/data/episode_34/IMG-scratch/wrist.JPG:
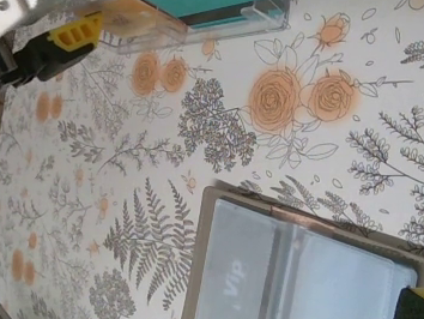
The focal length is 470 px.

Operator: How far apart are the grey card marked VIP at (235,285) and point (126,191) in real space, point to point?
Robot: 15.2 cm
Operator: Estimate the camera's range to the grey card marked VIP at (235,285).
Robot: 30.2 cm
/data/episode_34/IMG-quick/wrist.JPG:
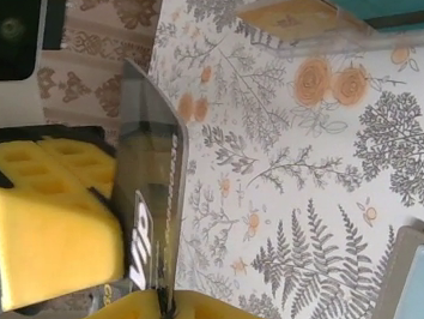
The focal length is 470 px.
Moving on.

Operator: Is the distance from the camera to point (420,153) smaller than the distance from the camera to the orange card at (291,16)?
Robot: yep
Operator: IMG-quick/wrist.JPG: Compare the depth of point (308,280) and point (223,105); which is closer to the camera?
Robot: point (308,280)
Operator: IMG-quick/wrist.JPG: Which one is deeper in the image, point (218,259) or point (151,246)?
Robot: point (218,259)
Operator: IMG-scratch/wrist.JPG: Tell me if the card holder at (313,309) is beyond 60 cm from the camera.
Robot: nope
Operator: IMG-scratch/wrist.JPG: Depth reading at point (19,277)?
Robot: 57.0 cm
